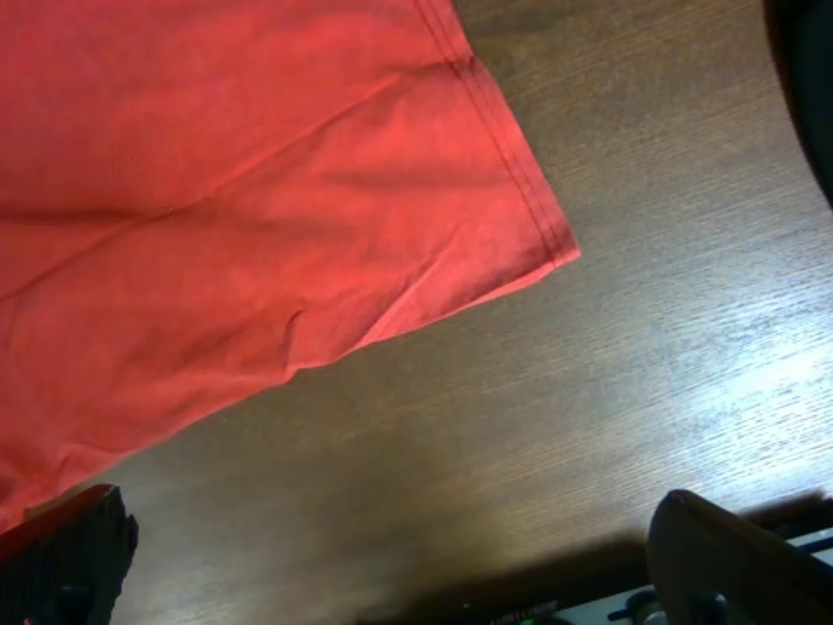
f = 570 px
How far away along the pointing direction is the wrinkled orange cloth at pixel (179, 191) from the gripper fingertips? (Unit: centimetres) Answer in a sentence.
Projected onto the approach axis, the distance from the fingertips to the wrinkled orange cloth at pixel (179, 191) comes to 25.1 cm.
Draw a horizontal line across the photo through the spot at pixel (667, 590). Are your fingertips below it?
No.
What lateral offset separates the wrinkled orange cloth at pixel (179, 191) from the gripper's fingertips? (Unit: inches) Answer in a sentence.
To be in line with the wrinkled orange cloth at pixel (179, 191), the fingertips should slide 4.8 in left.
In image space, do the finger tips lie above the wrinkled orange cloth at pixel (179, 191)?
No.
